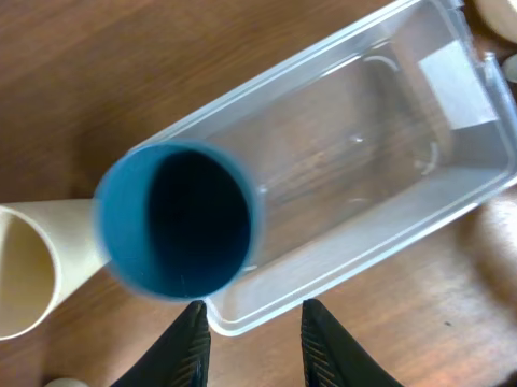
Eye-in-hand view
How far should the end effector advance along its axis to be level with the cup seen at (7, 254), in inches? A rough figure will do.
7 in
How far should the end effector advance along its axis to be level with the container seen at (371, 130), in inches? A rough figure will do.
12 in
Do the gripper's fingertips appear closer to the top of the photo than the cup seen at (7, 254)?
no
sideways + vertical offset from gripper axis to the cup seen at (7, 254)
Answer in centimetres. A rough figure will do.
22 cm to the left; 10 cm down
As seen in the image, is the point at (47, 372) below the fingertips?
yes
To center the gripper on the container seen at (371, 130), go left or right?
right
